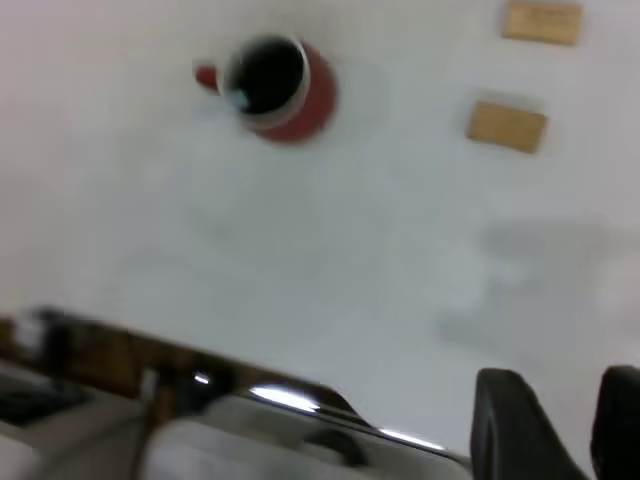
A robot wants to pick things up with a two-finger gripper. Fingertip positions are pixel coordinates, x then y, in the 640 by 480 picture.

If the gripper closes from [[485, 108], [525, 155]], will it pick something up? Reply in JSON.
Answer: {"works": false, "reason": "finger_hits_object"}

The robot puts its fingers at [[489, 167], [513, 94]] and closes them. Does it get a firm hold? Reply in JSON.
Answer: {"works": true}

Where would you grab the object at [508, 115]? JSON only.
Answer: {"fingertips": [[495, 161], [514, 101]]}

